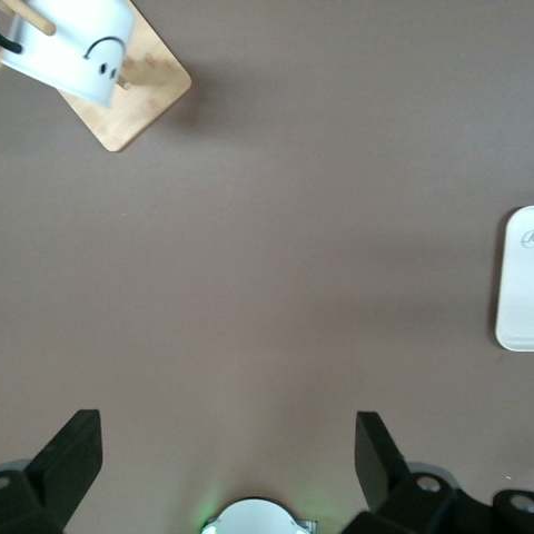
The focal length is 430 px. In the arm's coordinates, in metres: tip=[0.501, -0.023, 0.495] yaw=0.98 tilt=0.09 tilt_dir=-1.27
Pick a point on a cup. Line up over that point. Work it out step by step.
Cup: pixel (75, 47)
Spot straight below the gripper: (267, 260)
Offset right in the picture ≈ -0.141 m
Offset up in the picture ≈ 0.214 m
Picture right, in the arm's axes = (cos(yaw), sin(yaw)) = (cos(0.98), sin(0.98)) = (0.557, 0.830)
Picture up, in the arm's axes = (-sin(yaw), cos(yaw)) = (-0.830, 0.557)
Move = offset right * picture right + offset up * picture up = -0.141 * (0.557, 0.830) + 0.214 * (-0.830, 0.557) = (-0.256, 0.002) m
Goal = tip + move = (0.501, -0.023) + (-0.256, 0.002) = (0.245, -0.021) m
Length of the move = sqrt((-0.256)^2 + 0.002^2) = 0.256 m
Lined up to begin with (within 0.02 m)? 0.256 >= 0.02, so no
